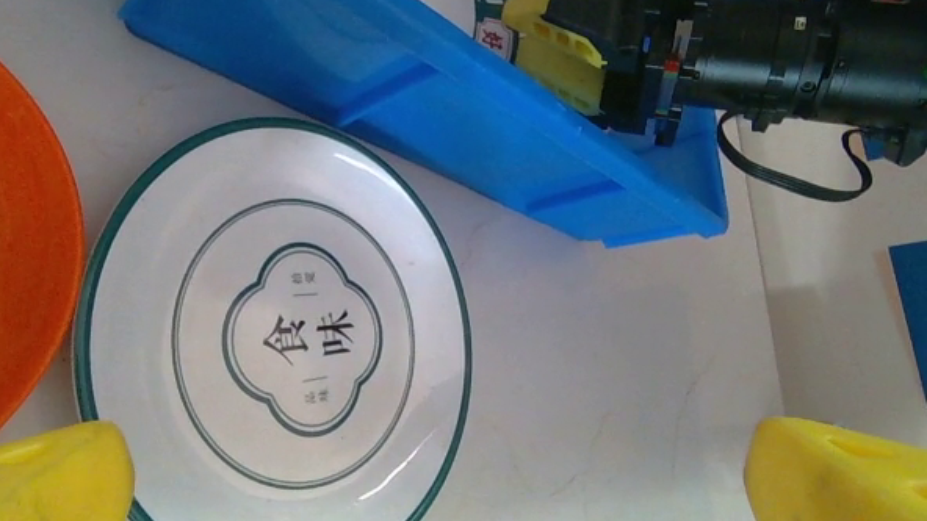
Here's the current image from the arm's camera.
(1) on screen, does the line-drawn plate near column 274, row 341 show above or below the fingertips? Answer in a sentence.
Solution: The line-drawn plate near column 274, row 341 appears above the fingertips in the shot.
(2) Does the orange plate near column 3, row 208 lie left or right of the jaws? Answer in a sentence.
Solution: Aligning the TCP with the orange plate near column 3, row 208 requires a shift to the left.
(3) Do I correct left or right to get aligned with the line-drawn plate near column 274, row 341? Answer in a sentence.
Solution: Aligning the TCP with the line-drawn plate near column 274, row 341 requires a shift to the left.
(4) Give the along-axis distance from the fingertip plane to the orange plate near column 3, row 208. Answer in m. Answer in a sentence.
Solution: The approach depth from the fingertips to the orange plate near column 3, row 208 is about 0.095 m.
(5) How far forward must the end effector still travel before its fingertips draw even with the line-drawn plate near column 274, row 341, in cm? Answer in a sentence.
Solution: The forward offset of the line-drawn plate near column 274, row 341 from the gripper's fingertips along the gripper's axis is 12.9 cm.
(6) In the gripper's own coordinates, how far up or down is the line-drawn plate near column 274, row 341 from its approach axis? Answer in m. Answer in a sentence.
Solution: The up/down offset of the line-drawn plate near column 274, row 341 from the tool axis, in the gripper's own frame, is 0.075 m down.
